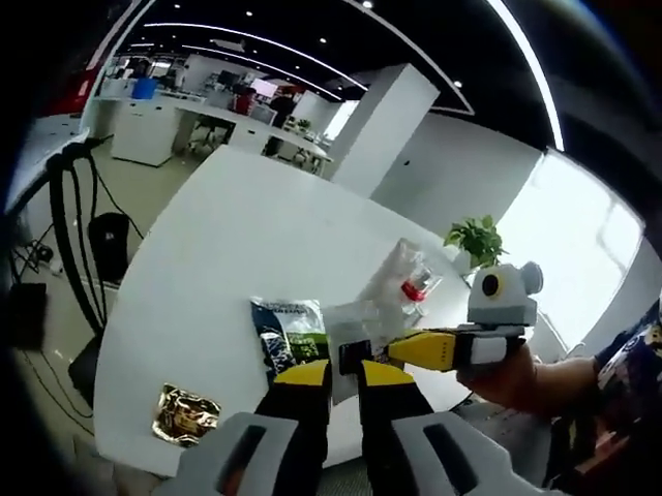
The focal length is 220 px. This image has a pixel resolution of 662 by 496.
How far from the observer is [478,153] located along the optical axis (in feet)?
7.663

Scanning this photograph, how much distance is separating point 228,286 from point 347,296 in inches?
8.83

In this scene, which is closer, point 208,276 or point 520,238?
point 208,276

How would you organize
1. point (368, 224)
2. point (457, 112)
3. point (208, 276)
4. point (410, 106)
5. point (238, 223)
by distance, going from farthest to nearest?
point (457, 112)
point (410, 106)
point (368, 224)
point (238, 223)
point (208, 276)

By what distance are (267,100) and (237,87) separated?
745 millimetres

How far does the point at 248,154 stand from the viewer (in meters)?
0.884

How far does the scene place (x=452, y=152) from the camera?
2677 millimetres

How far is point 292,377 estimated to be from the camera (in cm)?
8.5

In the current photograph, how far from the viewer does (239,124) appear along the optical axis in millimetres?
1739

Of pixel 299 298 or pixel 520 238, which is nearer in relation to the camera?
pixel 299 298

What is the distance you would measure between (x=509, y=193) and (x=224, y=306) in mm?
2917

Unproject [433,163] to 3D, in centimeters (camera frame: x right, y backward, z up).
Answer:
(142.5, -292.0, 150.6)

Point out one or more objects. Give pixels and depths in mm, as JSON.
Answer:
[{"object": "gold packet", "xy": [185, 410], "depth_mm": 132}]

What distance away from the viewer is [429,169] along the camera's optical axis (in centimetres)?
296.7

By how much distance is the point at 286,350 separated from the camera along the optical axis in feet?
0.844

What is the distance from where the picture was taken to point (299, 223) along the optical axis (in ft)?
1.865

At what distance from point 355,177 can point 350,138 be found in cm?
54.1

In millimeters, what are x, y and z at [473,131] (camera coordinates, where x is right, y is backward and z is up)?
(1969, -2402, 1940)
